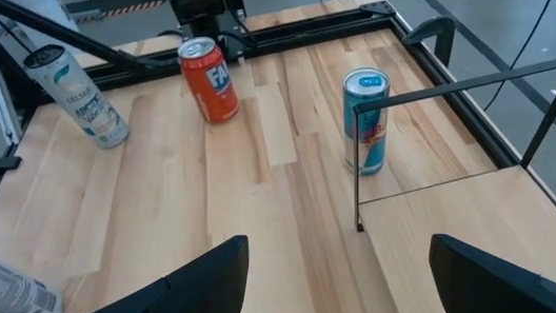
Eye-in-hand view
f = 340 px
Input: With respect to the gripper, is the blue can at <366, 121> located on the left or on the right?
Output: Right.
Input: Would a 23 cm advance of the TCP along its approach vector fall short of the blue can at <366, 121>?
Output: Yes.
